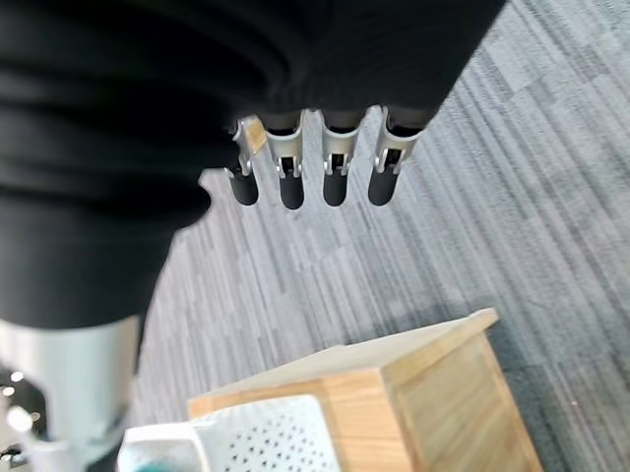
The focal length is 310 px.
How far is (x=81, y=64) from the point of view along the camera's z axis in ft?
0.153

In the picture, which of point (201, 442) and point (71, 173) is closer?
point (71, 173)

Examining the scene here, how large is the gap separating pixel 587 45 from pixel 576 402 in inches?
22.77

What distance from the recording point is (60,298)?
9.0 centimetres

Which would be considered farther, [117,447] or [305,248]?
[305,248]

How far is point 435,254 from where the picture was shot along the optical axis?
0.628m

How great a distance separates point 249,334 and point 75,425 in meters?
0.864

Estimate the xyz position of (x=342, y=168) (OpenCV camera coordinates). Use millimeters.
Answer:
(22, -43, 160)

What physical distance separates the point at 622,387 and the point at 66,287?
68.9cm

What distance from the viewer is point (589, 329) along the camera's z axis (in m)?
0.484

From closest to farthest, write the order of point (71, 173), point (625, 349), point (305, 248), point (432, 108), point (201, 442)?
point (71, 173)
point (432, 108)
point (201, 442)
point (625, 349)
point (305, 248)

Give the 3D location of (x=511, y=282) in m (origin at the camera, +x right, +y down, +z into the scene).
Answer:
(0.371, 0.056, 0.549)

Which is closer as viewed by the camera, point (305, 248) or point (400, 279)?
point (400, 279)

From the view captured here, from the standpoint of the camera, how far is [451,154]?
615 mm

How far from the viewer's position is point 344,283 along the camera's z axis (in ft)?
2.510

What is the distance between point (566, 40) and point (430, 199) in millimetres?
330

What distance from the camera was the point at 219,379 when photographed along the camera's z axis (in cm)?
106.1

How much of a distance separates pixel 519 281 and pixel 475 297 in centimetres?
7.4

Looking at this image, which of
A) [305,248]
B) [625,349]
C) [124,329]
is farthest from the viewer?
[305,248]

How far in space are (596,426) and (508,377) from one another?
12.9 centimetres

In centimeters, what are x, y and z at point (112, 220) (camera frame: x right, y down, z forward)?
(-4.4, -0.7, 7.3)

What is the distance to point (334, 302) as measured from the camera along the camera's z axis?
0.783 metres

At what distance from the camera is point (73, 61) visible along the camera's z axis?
46mm
